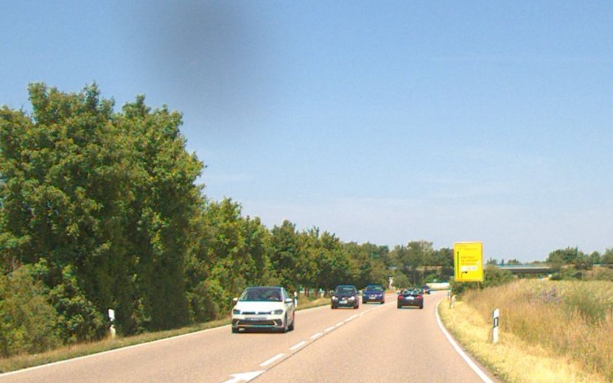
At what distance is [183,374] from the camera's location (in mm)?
20465

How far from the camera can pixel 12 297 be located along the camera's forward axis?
30045mm

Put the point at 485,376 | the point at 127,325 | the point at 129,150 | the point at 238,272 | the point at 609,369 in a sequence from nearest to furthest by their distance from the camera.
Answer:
1. the point at 485,376
2. the point at 609,369
3. the point at 129,150
4. the point at 127,325
5. the point at 238,272

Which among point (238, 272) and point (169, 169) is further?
point (238, 272)

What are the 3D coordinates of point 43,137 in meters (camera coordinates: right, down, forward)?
(-6.91, -1.33, 32.39)

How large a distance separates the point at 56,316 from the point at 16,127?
16.0 feet

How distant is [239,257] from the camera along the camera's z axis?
232 feet

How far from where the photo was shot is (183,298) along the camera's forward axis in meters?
46.6

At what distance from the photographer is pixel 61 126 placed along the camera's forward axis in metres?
33.5

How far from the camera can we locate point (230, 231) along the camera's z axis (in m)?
60.8

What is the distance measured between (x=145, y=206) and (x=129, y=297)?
283 centimetres

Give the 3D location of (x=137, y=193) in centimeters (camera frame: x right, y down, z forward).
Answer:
(-521, 9, 3762)

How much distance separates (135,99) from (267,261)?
106 feet

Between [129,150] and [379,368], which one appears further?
[129,150]

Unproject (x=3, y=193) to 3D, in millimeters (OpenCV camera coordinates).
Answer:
(-8885, 82, 36171)

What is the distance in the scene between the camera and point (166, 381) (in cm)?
1895

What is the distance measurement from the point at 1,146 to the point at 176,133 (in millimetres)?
8130

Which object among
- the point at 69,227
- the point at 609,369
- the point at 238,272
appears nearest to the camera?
the point at 609,369

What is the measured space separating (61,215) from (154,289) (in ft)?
28.9

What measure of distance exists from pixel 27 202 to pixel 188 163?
817 cm

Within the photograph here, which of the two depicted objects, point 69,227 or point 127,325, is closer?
point 69,227

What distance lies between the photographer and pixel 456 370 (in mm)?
21595

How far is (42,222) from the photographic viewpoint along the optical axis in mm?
32338
